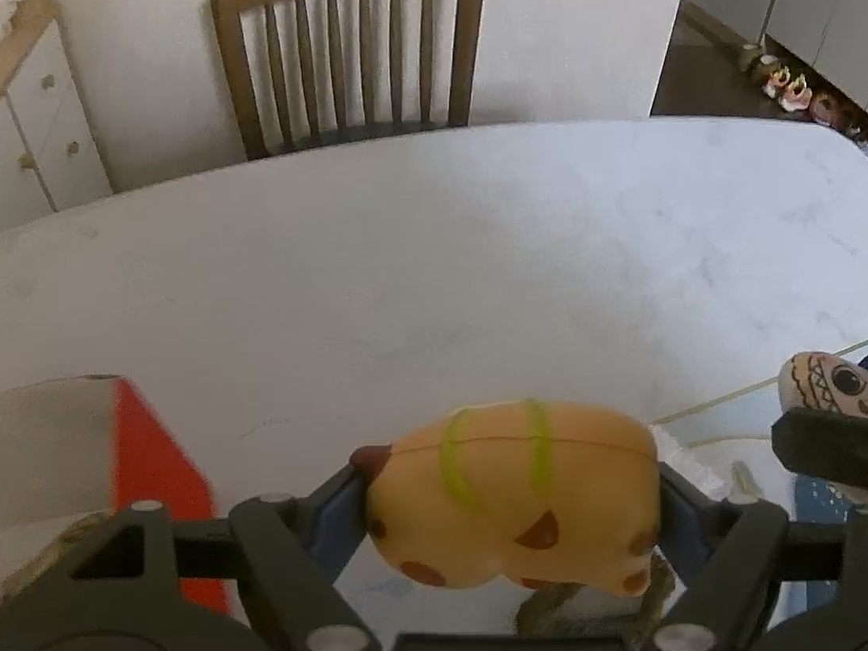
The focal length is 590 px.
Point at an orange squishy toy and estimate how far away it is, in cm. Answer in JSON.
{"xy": [518, 491], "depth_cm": 12.1}
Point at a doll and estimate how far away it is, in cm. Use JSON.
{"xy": [830, 389], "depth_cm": 14.9}
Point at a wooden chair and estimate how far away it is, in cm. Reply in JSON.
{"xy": [351, 39], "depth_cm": 91.4}
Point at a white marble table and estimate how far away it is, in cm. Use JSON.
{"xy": [447, 238], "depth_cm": 40.5}
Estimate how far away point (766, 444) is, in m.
0.331
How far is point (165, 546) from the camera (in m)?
0.076
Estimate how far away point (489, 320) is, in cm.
36.6
